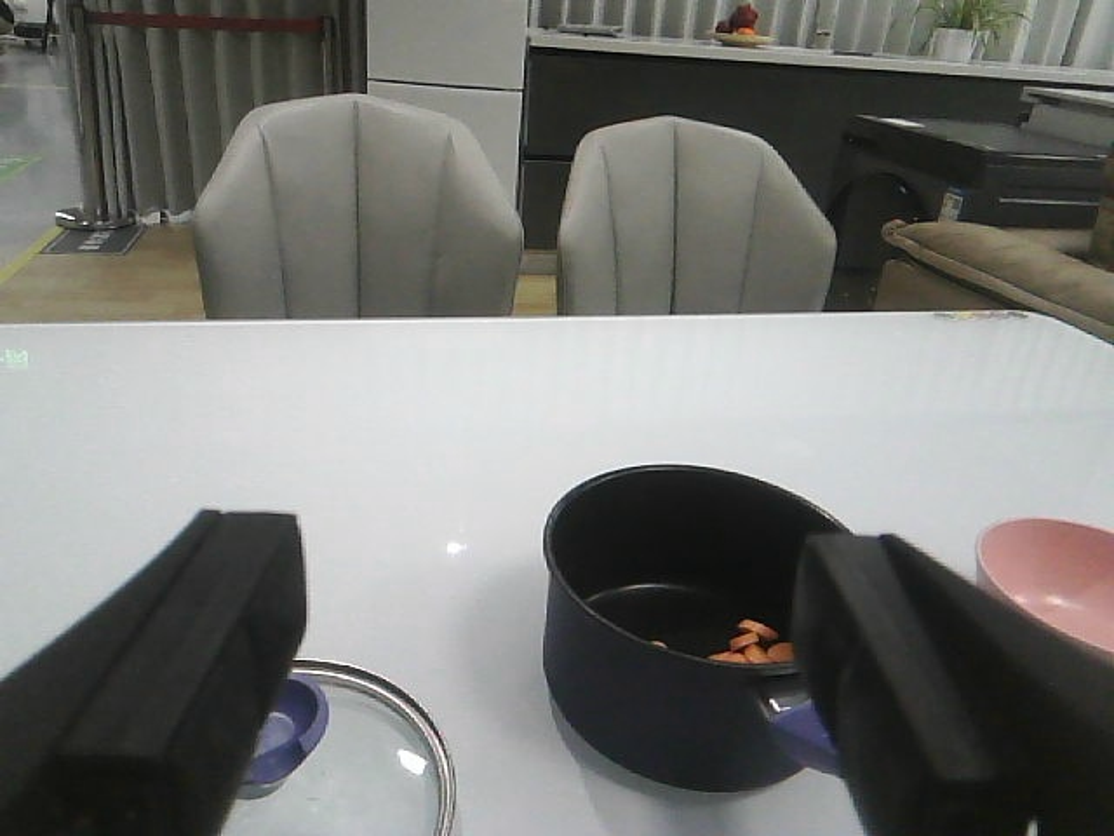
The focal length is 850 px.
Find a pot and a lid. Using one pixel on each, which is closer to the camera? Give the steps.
Pot: pixel (664, 552), depth ≈ 52.9 cm
Lid: pixel (376, 775), depth ≈ 40.2 cm
Compare the depths: 40.2 < 52.9
Answer: lid
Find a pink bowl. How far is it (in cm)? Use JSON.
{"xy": [1050, 566], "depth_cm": 54.9}
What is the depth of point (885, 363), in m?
0.949
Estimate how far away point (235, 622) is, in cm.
8.1
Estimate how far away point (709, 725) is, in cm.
38.0
